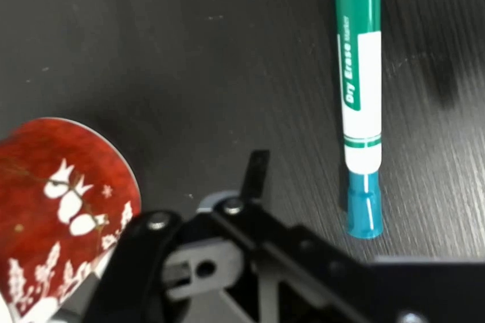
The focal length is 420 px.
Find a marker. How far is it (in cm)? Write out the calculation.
Position in the image: (363, 82)
Edges: (339, 95), (381, 95)
Apparent size = 381 - 339 = 42 px
Actual size ≈ 1.9 cm
Depth = focal length × actual size / apparent size = 420 × 1.9 / 42 = 19.0 cm
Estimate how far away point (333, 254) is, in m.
0.089
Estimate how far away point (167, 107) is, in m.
0.221
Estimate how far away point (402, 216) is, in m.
0.221
